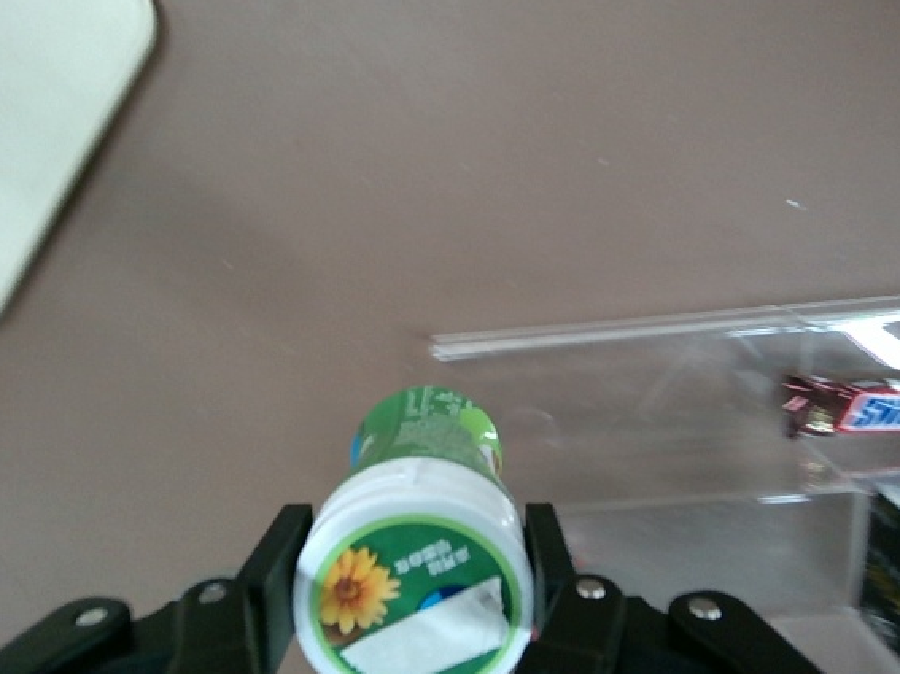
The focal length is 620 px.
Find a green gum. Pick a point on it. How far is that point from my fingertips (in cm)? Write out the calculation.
Where the fingertips would meet: pixel (420, 526), depth ≈ 15.5 cm
Green gum: pixel (414, 573), depth ≈ 13.1 cm
Forward = object depth − fingertip depth = 13.1 − 15.5 = -2.4 cm
Right of the fingertips ≈ 0.0 cm
Down from the fingertips ≈ 0.2 cm
Total distance = √(forward² + right² + down²) = √((-2.4)² + 0.0² + 0.2²) = 2.4 cm
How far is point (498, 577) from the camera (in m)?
0.131
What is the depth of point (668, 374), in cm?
40.9
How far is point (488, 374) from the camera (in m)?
0.413
